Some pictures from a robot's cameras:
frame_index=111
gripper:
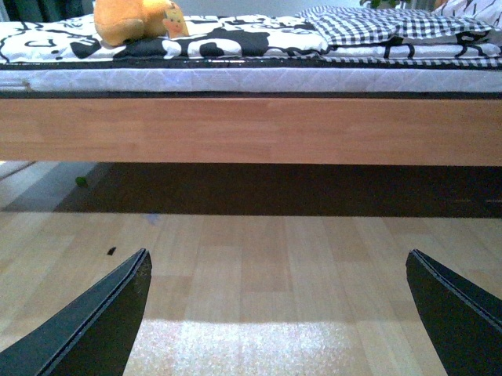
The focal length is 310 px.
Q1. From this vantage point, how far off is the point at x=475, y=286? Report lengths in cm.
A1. 8.1 centimetres

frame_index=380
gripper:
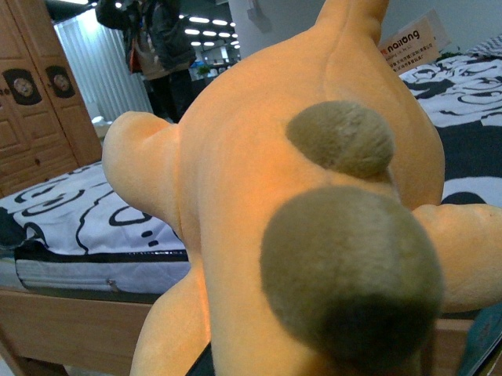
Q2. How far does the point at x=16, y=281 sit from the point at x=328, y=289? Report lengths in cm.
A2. 64.4 centimetres

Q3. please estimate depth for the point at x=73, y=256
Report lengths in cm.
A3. 46.0 centimetres

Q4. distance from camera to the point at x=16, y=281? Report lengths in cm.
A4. 52.6 centimetres

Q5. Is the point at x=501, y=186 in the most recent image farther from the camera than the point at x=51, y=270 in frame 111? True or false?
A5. False

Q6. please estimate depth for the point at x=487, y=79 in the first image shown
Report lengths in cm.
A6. 74.7 centimetres

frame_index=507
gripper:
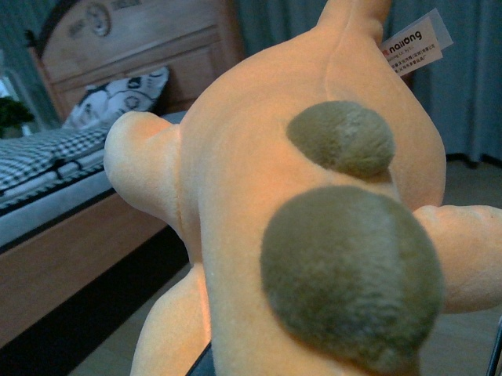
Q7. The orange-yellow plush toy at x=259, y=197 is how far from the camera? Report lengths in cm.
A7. 6.4 centimetres

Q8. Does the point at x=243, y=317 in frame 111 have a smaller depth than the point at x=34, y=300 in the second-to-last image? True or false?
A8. False

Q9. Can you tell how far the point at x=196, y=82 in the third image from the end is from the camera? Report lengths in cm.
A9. 76.5 centimetres

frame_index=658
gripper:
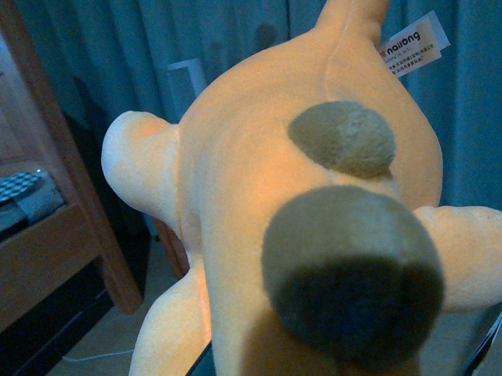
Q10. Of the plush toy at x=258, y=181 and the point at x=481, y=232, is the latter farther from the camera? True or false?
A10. True

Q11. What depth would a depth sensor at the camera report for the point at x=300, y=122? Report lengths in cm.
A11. 6.6 centimetres

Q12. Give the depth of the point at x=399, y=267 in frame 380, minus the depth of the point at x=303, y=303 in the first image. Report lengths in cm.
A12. -72.5 centimetres

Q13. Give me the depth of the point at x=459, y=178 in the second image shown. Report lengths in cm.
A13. 32.2 centimetres

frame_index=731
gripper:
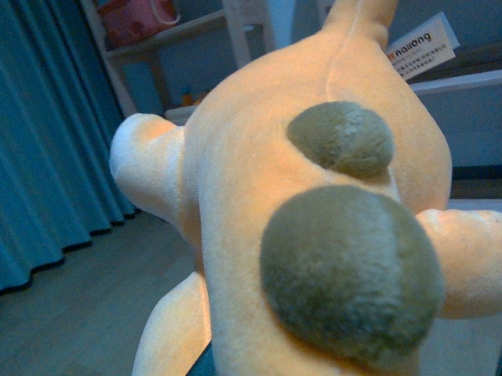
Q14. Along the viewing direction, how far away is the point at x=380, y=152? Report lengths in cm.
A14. 6.1 centimetres

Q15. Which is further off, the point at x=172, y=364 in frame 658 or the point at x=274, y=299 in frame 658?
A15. The point at x=172, y=364 in frame 658

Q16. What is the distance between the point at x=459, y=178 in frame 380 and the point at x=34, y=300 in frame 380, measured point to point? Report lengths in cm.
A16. 65.2 centimetres

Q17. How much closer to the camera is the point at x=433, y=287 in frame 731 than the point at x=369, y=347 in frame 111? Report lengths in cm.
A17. 61.1 centimetres

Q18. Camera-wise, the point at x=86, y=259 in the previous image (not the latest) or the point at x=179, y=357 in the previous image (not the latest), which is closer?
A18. The point at x=179, y=357 in the previous image (not the latest)

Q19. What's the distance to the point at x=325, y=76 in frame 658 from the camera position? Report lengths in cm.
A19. 11.4 centimetres

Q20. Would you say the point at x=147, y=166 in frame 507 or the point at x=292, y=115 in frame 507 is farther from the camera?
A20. The point at x=147, y=166 in frame 507

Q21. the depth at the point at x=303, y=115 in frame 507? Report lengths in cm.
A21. 7.1 centimetres

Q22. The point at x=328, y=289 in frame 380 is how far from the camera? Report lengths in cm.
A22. 5.0 centimetres

